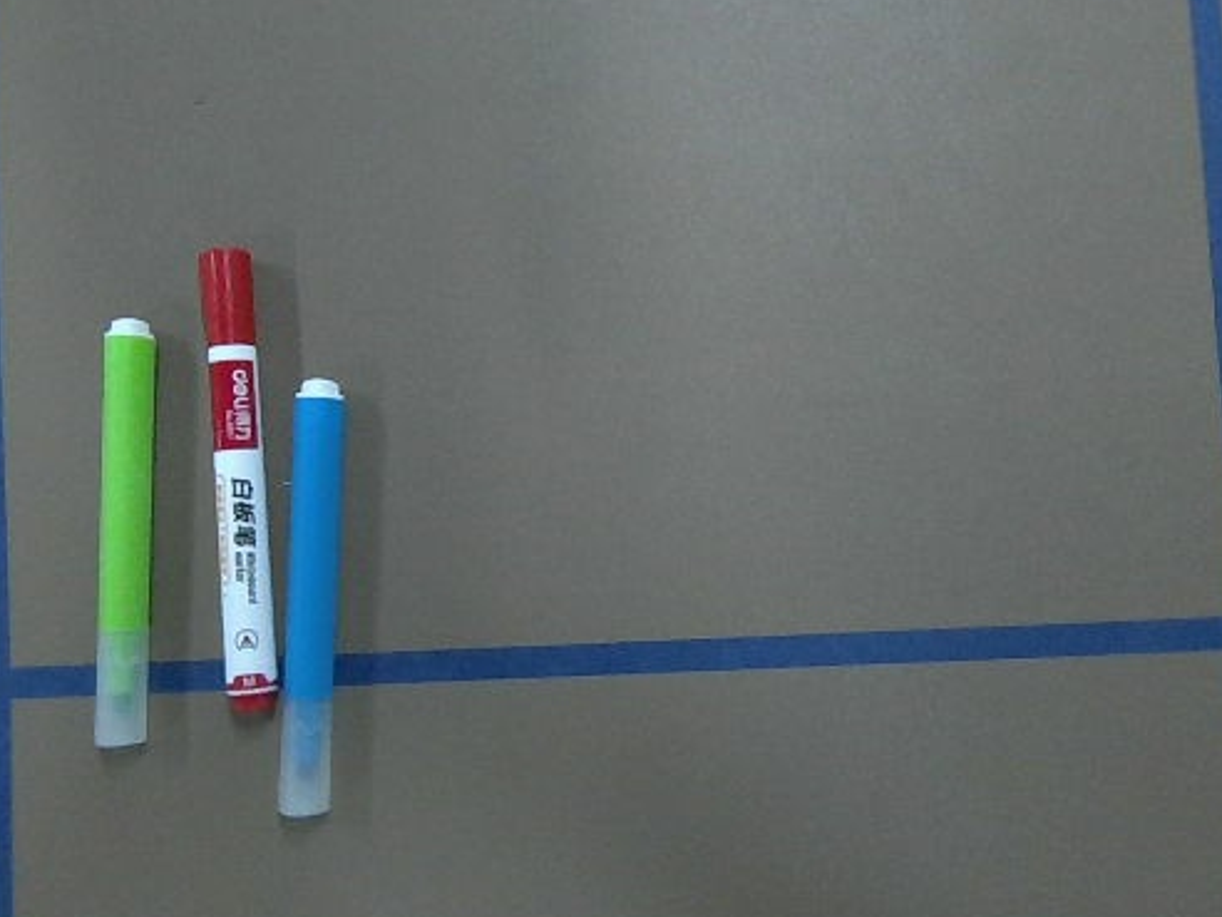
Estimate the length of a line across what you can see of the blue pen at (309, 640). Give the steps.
Actual size ≈ 13.4 cm
Edge pixels: (302, 817), (321, 380)
Apparent size = √((321 − 302)² + (817 − 380)²) = 437 px
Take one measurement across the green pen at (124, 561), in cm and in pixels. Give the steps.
Actual size ≈ 13.5 cm
Edge pixels: (121, 747), (130, 319)
Apparent size = √((130 − 121)² + (747 − 319)²) = 428 px
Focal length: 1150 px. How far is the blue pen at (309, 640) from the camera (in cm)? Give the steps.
Depth = focal length × actual size / apparent size = 1150 × 13.4 / 437 = 35.3 cm
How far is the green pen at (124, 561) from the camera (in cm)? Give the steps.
Depth = focal length × actual size / apparent size = 1150 × 13.5 / 428 = 36.3 cm
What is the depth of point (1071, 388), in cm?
35.6
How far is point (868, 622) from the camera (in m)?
0.35
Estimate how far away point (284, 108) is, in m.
0.38
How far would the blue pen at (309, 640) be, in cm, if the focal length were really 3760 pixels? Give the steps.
Depth = focal length × actual size / apparent size = 3760 × 13.4 / 437 = 115.3 cm
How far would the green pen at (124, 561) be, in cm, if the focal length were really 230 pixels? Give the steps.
Depth = focal length × actual size / apparent size = 230 × 13.5 / 428 = 7.3 cm
